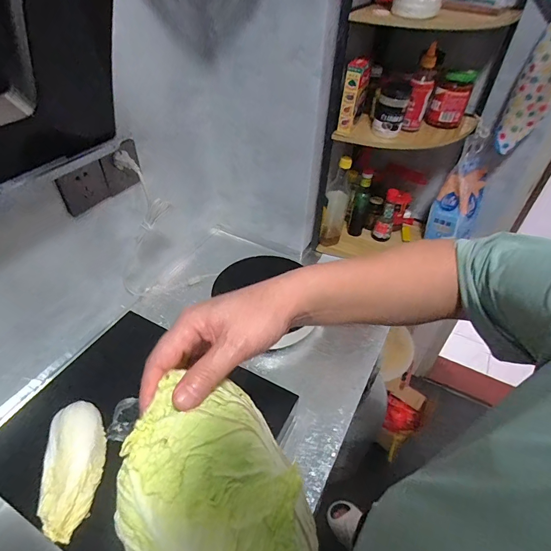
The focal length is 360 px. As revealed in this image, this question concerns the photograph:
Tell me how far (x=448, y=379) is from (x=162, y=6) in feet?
5.567

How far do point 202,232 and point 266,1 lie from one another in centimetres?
57.2

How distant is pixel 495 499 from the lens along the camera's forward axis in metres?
0.248

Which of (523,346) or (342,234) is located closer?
(523,346)

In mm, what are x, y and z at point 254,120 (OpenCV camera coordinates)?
(-50, -363, 850)

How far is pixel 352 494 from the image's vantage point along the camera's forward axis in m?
1.276

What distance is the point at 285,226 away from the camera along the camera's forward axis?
3.381ft

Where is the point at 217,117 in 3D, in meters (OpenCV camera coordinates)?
(-0.138, -0.376, 0.860)

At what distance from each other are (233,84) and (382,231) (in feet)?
1.882

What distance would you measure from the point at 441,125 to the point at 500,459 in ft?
2.702

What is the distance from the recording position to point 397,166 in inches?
40.72

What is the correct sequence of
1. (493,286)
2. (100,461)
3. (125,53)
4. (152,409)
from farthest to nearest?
(125,53) → (100,461) → (493,286) → (152,409)

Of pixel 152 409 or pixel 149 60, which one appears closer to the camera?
pixel 152 409

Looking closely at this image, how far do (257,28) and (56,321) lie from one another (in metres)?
0.701

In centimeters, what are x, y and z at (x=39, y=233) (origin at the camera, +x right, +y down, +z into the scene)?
(-40.7, -7.3, 62.5)

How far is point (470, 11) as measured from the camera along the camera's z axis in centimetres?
71.9

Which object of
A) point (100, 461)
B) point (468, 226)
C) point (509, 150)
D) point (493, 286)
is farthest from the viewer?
point (468, 226)

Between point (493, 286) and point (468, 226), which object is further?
point (468, 226)

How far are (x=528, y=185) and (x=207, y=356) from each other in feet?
3.664

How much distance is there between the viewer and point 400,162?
102.2cm

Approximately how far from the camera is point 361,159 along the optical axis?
1019mm

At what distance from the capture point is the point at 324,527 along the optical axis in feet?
3.975

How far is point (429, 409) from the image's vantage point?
1.426m
